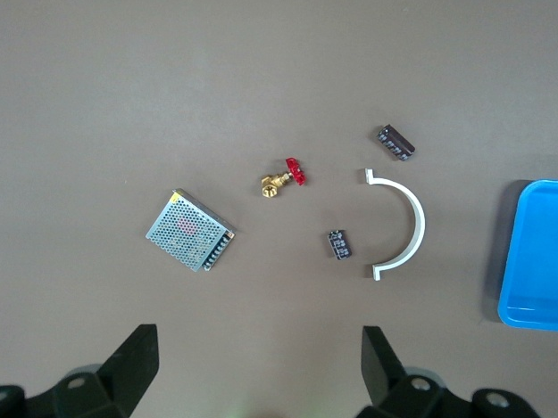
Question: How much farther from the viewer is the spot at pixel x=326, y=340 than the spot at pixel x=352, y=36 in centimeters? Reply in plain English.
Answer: Depth-wise, the spot at pixel x=326, y=340 exceeds the spot at pixel x=352, y=36 by 8.8 cm.

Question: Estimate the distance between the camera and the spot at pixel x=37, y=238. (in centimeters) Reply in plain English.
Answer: The distance from the camera to the spot at pixel x=37, y=238 is 65.5 cm.

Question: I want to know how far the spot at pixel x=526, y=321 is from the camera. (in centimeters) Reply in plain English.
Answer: The spot at pixel x=526, y=321 is at a depth of 60.2 cm.

